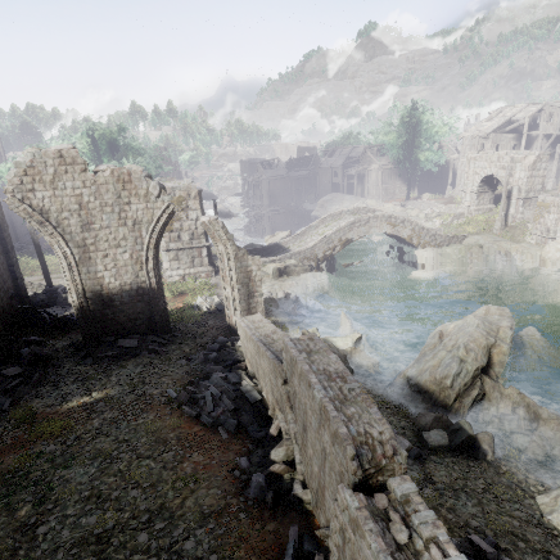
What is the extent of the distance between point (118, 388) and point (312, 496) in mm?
8628

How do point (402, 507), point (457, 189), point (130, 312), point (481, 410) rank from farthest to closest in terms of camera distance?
point (457, 189)
point (130, 312)
point (481, 410)
point (402, 507)

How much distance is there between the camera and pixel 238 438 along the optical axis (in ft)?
35.2

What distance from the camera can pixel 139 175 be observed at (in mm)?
16326

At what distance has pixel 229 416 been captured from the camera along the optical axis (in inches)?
459

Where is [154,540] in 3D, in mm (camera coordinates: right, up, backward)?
(-2376, -4969, -7550)

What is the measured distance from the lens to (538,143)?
4686 cm

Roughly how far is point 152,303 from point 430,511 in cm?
1485

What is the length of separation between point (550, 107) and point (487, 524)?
169 feet

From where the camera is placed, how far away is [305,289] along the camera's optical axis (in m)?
29.1

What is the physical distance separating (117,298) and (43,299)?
37.5 ft

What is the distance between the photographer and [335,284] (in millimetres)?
30844

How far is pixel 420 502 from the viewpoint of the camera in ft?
15.3

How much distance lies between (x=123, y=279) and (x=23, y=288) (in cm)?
1184

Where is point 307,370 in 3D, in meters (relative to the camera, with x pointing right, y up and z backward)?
(0.54, -1.75, -7.70)

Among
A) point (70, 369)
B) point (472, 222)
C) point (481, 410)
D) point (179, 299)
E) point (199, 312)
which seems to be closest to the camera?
point (481, 410)

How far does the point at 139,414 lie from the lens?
1213 centimetres

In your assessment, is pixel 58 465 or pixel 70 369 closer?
pixel 58 465

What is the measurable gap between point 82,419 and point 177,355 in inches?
190

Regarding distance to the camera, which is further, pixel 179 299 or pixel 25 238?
pixel 25 238

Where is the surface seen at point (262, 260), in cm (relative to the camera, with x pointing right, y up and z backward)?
(-121, 136, -3193)

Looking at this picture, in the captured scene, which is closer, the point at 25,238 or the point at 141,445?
the point at 141,445

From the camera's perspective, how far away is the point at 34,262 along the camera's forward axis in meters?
34.6
